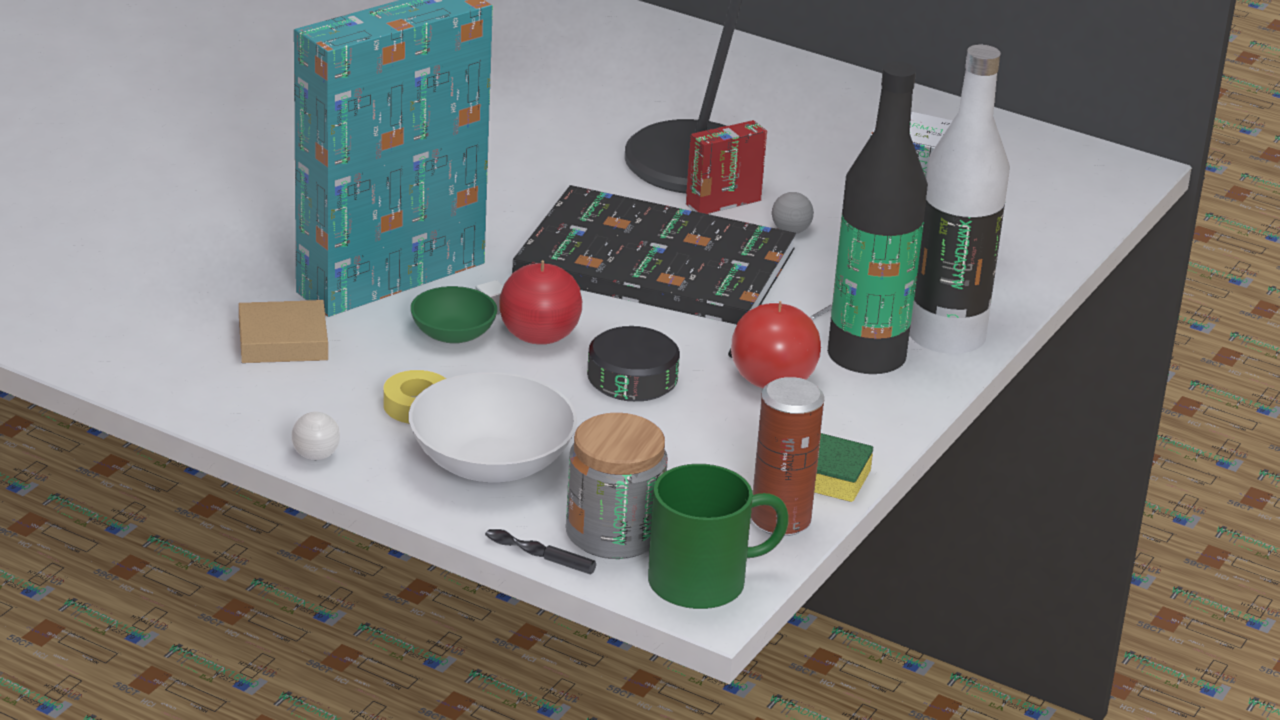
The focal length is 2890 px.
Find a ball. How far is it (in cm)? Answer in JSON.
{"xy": [315, 435], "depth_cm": 252.6}
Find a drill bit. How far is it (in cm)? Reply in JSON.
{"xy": [544, 551], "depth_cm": 243.9}
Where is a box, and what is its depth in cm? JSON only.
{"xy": [726, 167], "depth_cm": 295.3}
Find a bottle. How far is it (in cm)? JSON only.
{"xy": [962, 218], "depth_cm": 268.7}
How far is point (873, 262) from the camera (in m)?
2.662
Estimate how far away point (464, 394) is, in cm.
260.3
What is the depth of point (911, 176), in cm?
263.1
